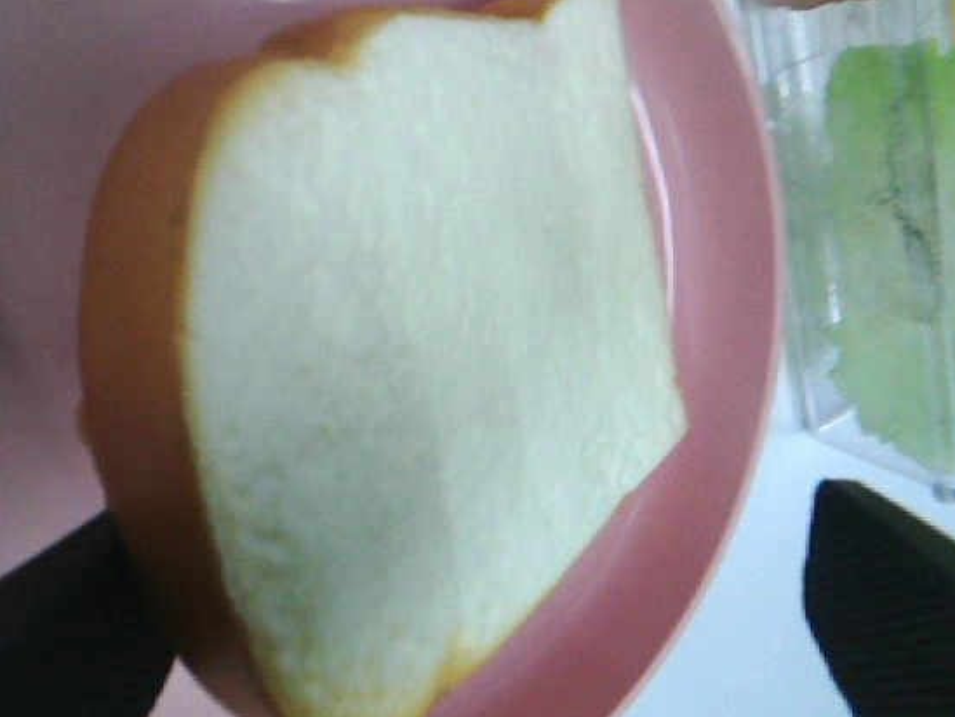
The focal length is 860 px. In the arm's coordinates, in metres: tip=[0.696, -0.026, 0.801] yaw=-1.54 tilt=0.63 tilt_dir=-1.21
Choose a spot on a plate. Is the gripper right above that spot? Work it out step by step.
Plate: pixel (65, 32)
Going straight down, the gripper lands at: (312, 433)
Gap right in the image: about -0.040 m
Gap up in the image: about 0.072 m
Image right, in the arm's axes = (cos(yaw), sin(yaw)) = (cos(-1.54), sin(-1.54)) = (0.031, -1.000)
Image up, in the arm's axes = (-sin(yaw), cos(yaw)) = (1.000, 0.031)
Move = gap right * image right + gap up * image up = -0.040 * (0.031, -1.000) + 0.072 * (1.000, 0.031) = (0.071, 0.042) m
New position = tip + move = (0.696, -0.026) + (0.071, 0.042) = (0.767, 0.016) m
Distance to move = sqrt(0.071^2 + 0.042^2) = 0.082 m
Lined up (within 0.02 m)? 0.082 >= 0.02, so no
